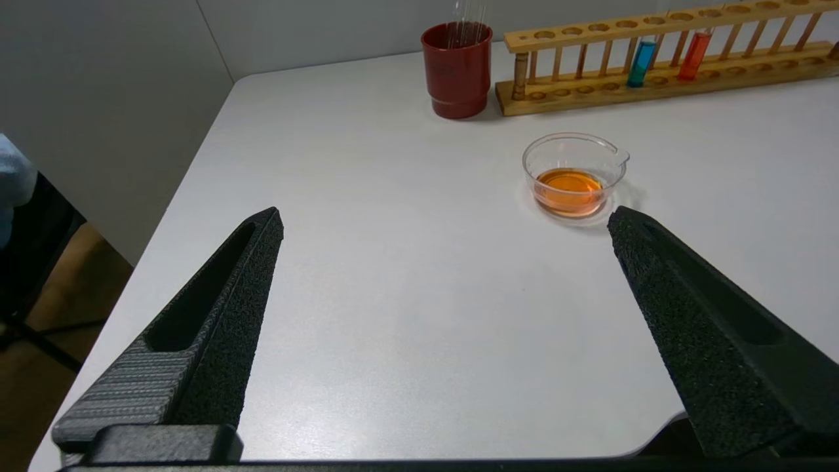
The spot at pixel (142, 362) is 219 millimeters above the work surface.
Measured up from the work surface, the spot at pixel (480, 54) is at 75 millimeters.
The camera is 282 millimeters above the work surface.
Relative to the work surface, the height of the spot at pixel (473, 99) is 21 millimeters.
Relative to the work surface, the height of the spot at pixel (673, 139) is 0 millimeters.
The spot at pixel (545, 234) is 0 millimeters above the work surface.
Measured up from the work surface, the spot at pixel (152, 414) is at 220 millimeters.
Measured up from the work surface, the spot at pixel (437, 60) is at 70 millimeters.
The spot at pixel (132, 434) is 222 millimeters above the work surface.
